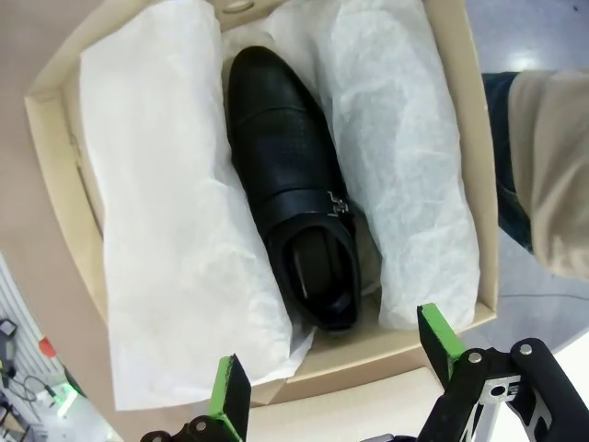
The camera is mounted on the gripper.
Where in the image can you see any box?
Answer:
(x=479, y=138)
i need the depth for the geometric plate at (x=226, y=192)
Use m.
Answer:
I don't see a geometric plate.
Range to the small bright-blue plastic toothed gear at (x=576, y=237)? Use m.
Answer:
I can't see the small bright-blue plastic toothed gear here.
